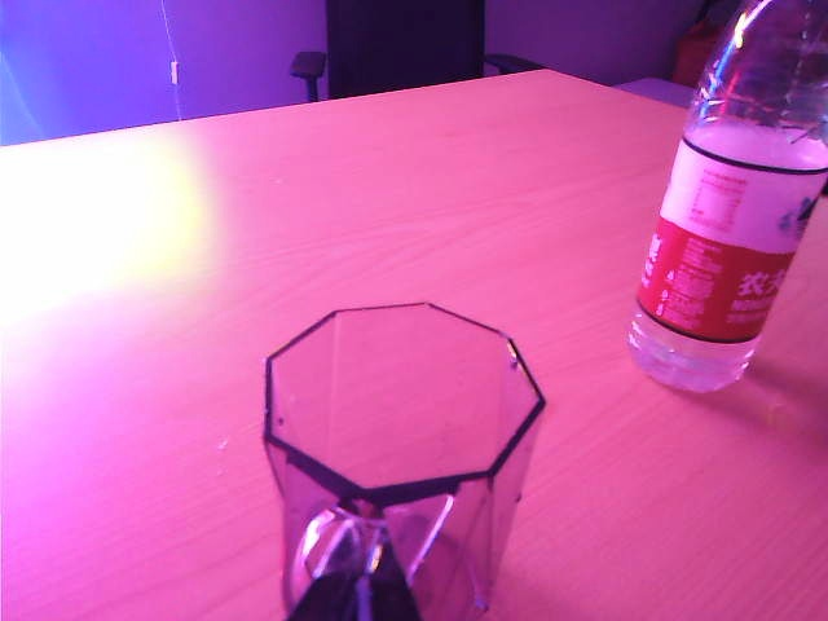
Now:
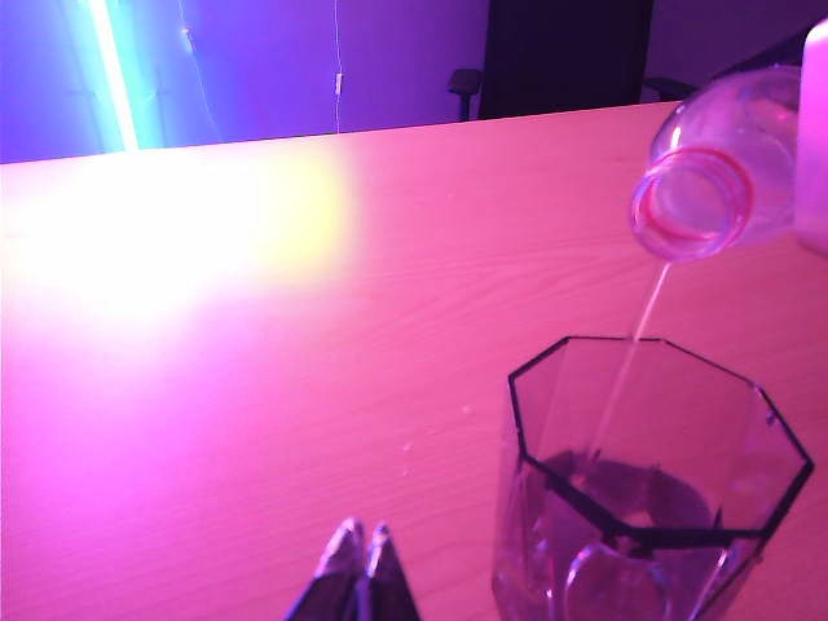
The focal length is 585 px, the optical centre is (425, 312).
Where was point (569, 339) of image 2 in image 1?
[338, 313]
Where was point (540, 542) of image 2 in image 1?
[298, 519]
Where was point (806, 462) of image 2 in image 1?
[539, 400]
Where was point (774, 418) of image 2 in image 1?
[517, 364]
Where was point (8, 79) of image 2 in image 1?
out of view
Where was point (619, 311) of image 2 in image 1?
[443, 281]
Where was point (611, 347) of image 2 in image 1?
[380, 315]
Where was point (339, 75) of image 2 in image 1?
[174, 64]
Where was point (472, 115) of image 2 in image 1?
[322, 95]
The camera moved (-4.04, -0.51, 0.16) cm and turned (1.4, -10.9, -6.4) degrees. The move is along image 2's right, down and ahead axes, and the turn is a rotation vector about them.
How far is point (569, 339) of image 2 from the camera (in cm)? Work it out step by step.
In image 1: (338, 313)
Lens distortion: small
With the camera's turn undone = (338, 313) rotated by (-1.4, 10.9, 6.4) degrees = (449, 324)
Shift in x = 449 - 569 = -120 px
Pixels from centre = 449 - 425 = 24 px
Depth = (focal length * move right - pixels from centre * move ahead) / shift = (585 * (-4.04) - 24 * 0.16) / (-120) = (-2363.4 - 3.84) / (-120) = -2367.24 / (-120) = 19.7 cm
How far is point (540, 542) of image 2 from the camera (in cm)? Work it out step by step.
In image 1: (298, 519)
Lens distortion: small
With the camera's turn undone = (298, 519) rotated by (-1.4, 10.9, 6.4) degrees = (388, 520)
Shift in x = 388 - 540 = -152 px
Pixels from centre = 388 - 425 = -37 px
Depth = (focal length * move right - pixels from centre * move ahead) / shift = (585 * (-4.04) - (-37) * 0.16) / (-152) = (-2363.4 - (-5.92)) / (-152) = -2357.48 / (-152) = 15.5 cm
